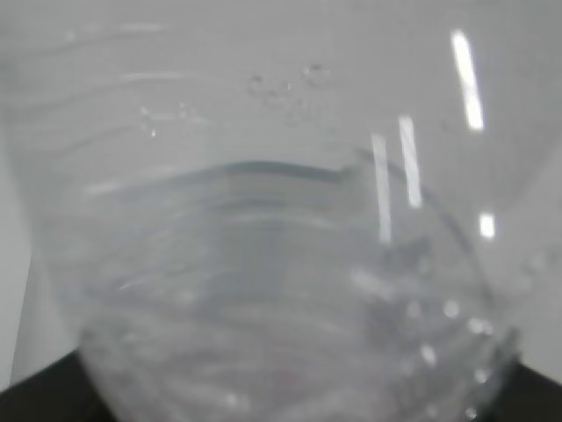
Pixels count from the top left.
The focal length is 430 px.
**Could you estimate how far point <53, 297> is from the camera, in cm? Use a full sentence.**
The z-distance from the camera to point <53, 297> is 40.6 centimetres.

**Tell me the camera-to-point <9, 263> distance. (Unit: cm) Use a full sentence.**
In camera coordinates, point <9, 263> has a depth of 41.0 centimetres.

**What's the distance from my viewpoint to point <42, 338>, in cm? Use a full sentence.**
The depth of point <42, 338> is 39.6 centimetres.

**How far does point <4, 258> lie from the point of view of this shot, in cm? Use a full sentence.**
In camera coordinates, point <4, 258> has a depth of 40.6 centimetres.

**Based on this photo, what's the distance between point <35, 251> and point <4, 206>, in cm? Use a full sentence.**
A straight line from point <35, 251> to point <4, 206> would be 5.1 centimetres long.

